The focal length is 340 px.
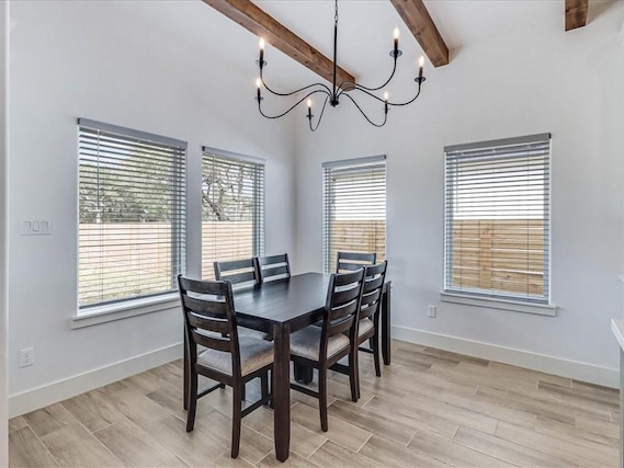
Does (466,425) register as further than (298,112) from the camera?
No

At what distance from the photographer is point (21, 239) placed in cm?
228

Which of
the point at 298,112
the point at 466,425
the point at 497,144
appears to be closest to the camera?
the point at 466,425

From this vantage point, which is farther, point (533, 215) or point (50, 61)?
point (533, 215)

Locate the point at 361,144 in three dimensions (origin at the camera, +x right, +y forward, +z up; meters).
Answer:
(0.57, 3.93, 1.04)

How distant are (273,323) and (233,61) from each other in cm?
295

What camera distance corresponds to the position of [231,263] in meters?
2.89

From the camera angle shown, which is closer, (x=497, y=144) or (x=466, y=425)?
(x=466, y=425)

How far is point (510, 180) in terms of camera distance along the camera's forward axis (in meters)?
3.06

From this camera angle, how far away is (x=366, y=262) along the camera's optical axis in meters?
3.54

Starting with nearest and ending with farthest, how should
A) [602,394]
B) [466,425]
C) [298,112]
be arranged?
[466,425] → [602,394] → [298,112]

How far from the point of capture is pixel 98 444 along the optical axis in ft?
6.56

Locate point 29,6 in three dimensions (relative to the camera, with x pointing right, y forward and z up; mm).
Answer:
(-1890, 2305, 1524)

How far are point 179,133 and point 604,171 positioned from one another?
3.61m

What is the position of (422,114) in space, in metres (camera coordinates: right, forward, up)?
(1.14, 3.49, 1.23)

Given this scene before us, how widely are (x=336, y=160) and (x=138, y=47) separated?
7.37 ft

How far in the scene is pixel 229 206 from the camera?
376cm

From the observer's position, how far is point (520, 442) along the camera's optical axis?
199 cm

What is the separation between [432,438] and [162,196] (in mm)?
2814

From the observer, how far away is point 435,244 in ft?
11.2

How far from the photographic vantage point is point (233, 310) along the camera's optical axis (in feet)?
6.05

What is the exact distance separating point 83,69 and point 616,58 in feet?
13.3

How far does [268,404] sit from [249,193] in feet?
7.74
